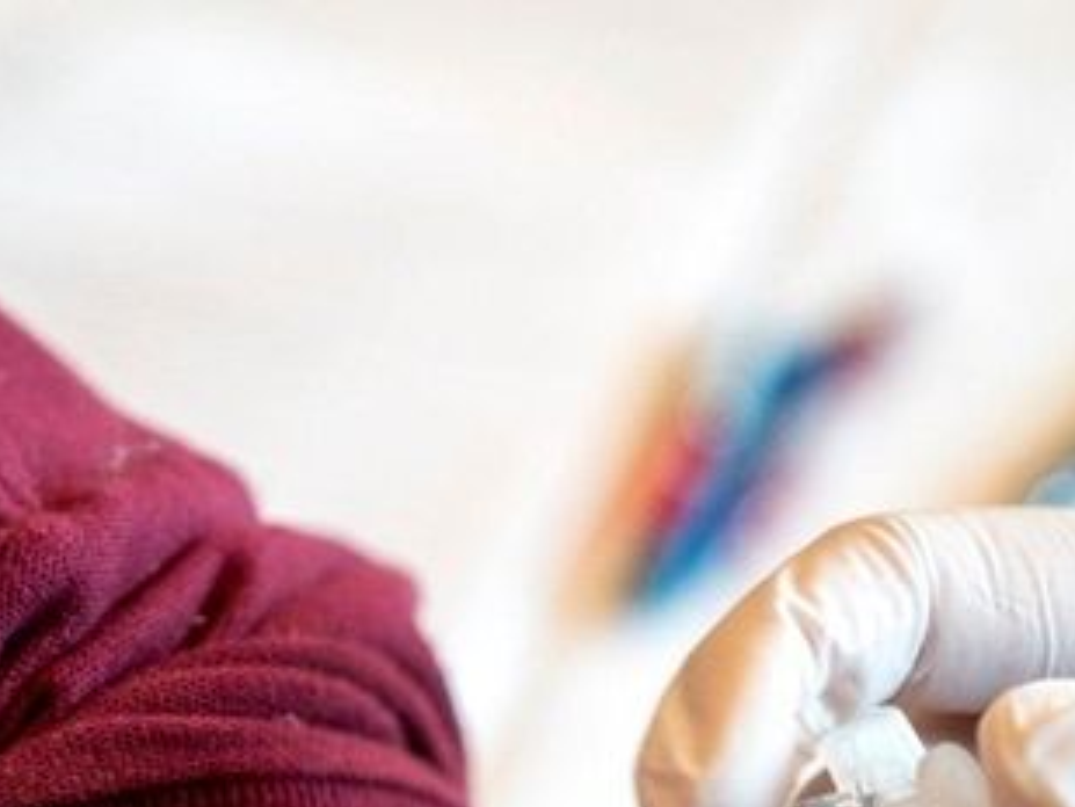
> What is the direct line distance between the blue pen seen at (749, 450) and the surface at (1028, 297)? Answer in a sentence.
The real-world distance between the blue pen seen at (749, 450) and the surface at (1028, 297) is approximately 84 millimeters.
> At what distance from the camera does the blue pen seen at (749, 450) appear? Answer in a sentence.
The blue pen seen at (749, 450) lies at roughly 672 millimeters from the camera.
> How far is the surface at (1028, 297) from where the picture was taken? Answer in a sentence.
The z-distance from the camera to the surface at (1028, 297) is 717 millimeters.
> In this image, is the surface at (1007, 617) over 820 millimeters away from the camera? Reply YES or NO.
NO
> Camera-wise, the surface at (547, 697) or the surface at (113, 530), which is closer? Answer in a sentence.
Comparing the surface at (547, 697) with the surface at (113, 530), the nearer to the camera is the surface at (113, 530).
